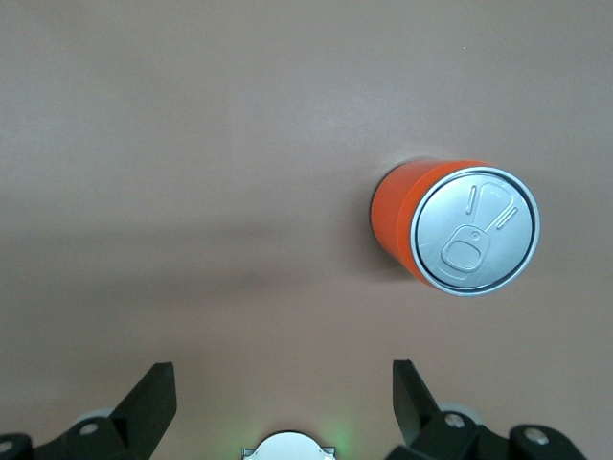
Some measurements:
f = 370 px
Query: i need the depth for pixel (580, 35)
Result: About 60.6 centimetres from the camera.
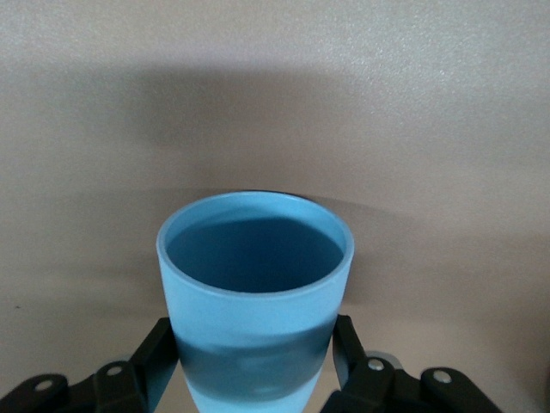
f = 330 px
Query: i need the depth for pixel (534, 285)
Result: About 17.5 centimetres from the camera.
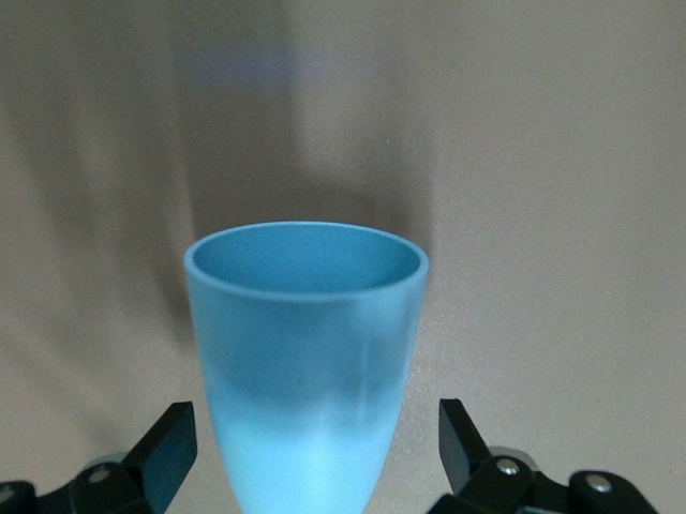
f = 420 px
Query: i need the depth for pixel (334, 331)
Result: About 11.1 centimetres from the camera.
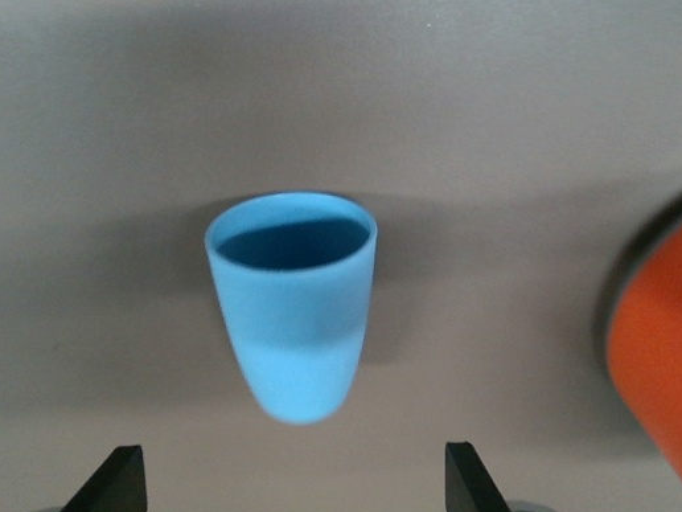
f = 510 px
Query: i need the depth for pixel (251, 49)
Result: About 23.3 centimetres from the camera.
